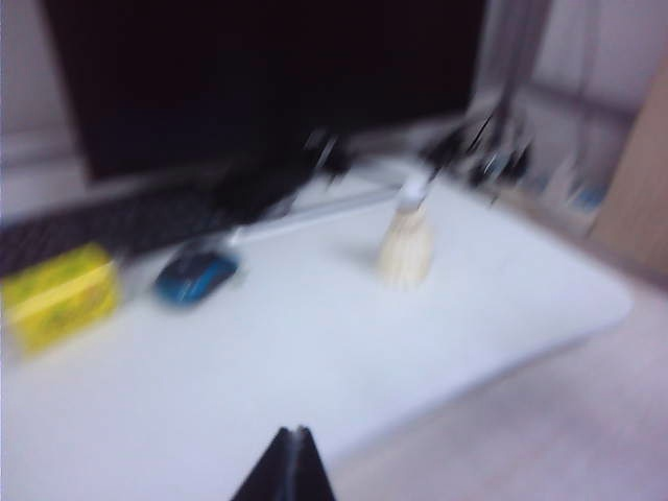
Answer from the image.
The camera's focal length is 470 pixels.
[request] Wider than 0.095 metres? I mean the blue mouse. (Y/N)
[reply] N
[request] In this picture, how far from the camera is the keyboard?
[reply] Approximately 0.557 metres.
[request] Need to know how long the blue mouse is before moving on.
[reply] That's around 0.071 metres.
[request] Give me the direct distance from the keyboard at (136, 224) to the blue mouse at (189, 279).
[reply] 0.135 metres
